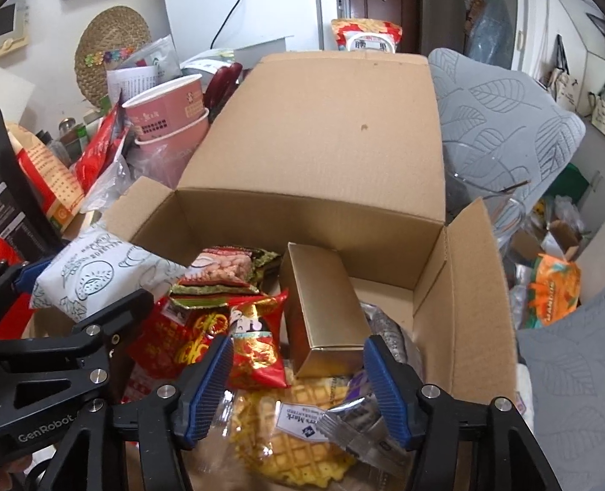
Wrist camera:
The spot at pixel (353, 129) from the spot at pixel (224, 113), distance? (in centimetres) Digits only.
14.3
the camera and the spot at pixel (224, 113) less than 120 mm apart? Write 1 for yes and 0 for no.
0
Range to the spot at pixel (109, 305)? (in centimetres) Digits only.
10.0
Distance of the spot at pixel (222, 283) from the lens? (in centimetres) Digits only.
18.4
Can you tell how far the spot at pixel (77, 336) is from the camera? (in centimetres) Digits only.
7.3
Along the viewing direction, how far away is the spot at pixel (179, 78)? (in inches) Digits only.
9.2
